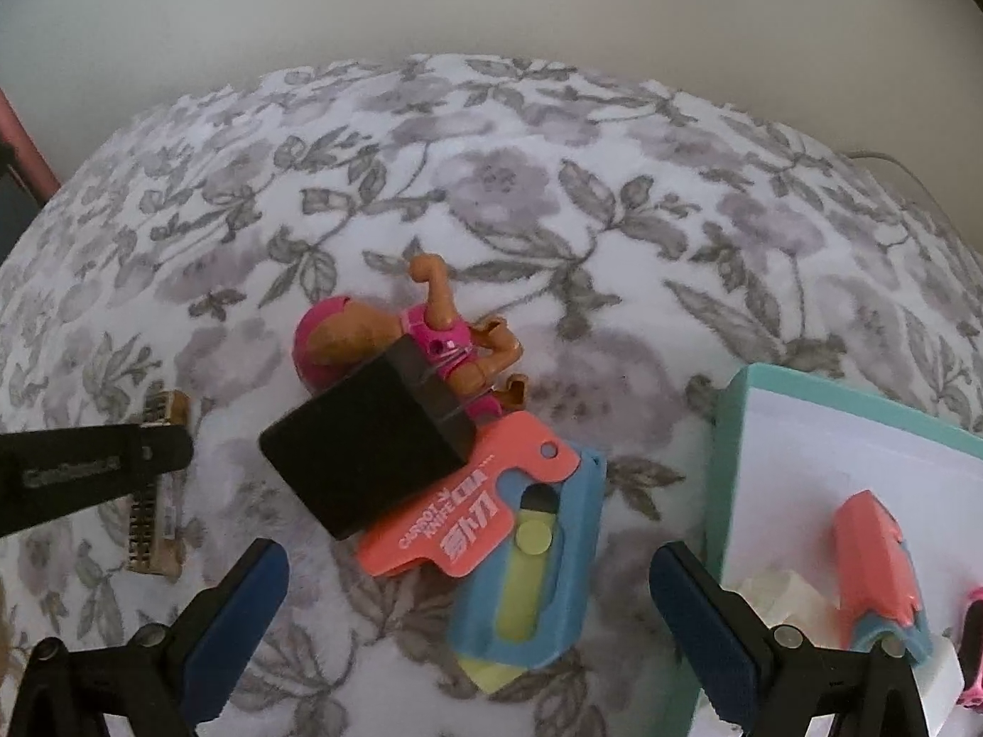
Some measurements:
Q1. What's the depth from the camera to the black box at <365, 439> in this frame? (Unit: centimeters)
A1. Around 11.2 cm.

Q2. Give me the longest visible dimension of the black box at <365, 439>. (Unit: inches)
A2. Around 2.1 in.

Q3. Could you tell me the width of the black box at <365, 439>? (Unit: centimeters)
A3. Around 3.8 cm.

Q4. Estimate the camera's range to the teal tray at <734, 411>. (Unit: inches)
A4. Around 4.7 in.

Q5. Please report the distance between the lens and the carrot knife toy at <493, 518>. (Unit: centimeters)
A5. Around 12.1 cm.

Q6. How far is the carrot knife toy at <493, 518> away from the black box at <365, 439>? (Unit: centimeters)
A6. Around 4.2 cm.

